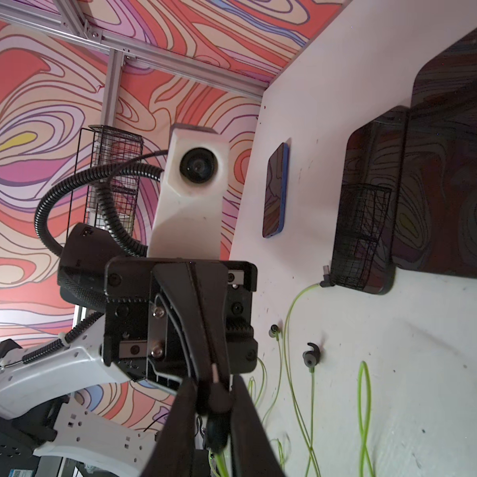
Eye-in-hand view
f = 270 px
Input: Is the phone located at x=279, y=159 left or right of the robot hand?
Output: right
Input: How far does the arm still need to advance before the fingertips are even with the phone (mm)?
Output: 413
